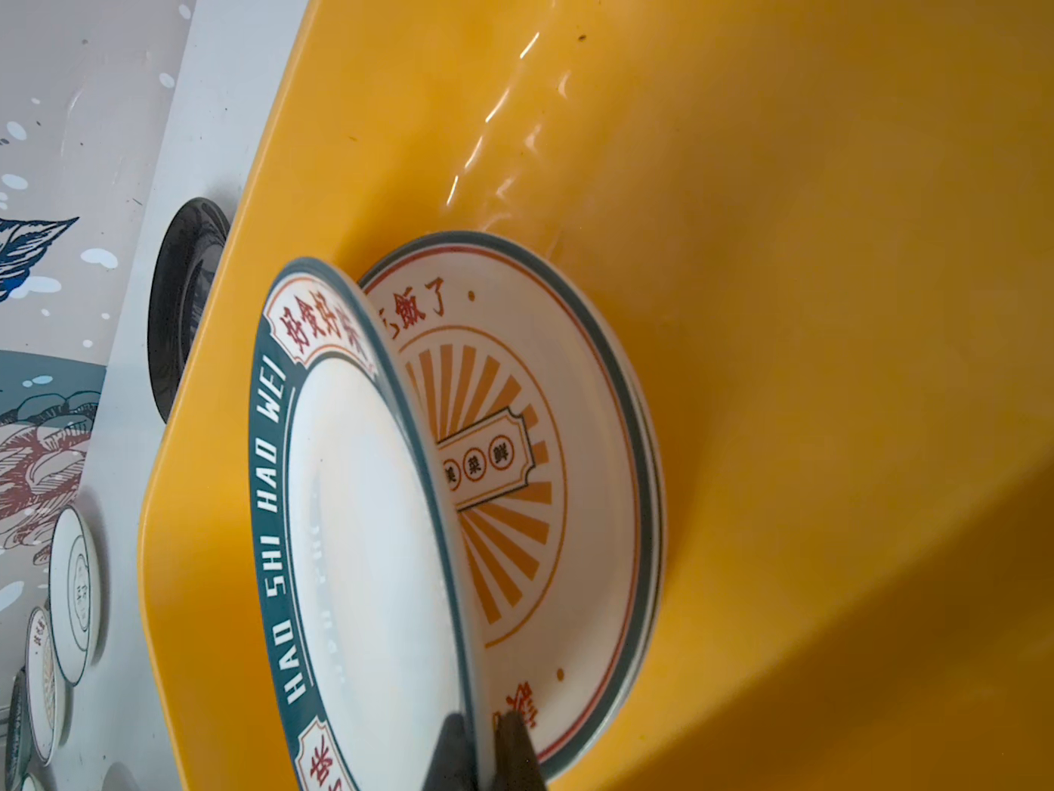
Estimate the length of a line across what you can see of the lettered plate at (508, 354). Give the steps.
Actual span ~ 13.8 cm
Edge pixels: (471, 232), (612, 717)
Span in the image = sqrt((612 - 471)**2 + (717 - 232)**2) = 505 px
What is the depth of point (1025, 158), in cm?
10.3
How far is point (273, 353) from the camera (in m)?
0.18
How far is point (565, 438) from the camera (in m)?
0.15
